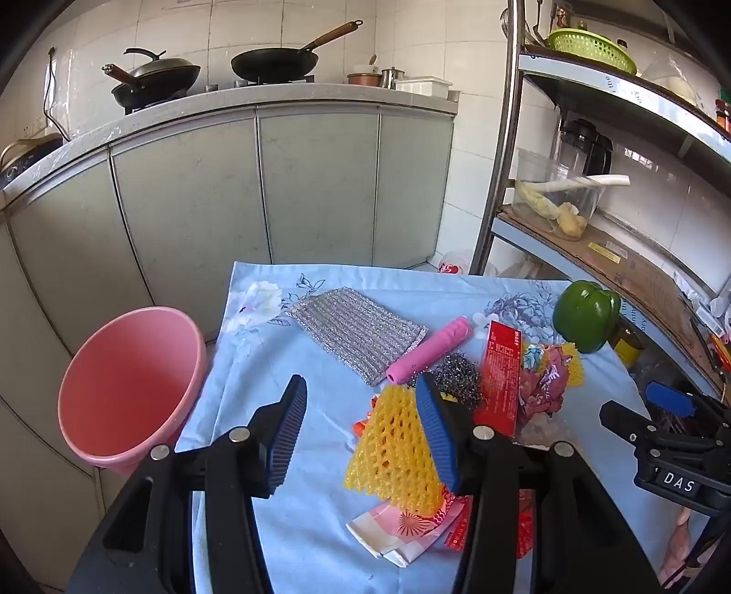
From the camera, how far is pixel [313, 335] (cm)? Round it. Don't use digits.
twenty-nine centimetres
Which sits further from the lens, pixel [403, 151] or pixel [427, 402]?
pixel [403, 151]
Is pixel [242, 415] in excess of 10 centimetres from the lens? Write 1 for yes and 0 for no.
1
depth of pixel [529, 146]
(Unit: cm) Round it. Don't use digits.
seventy-one centimetres
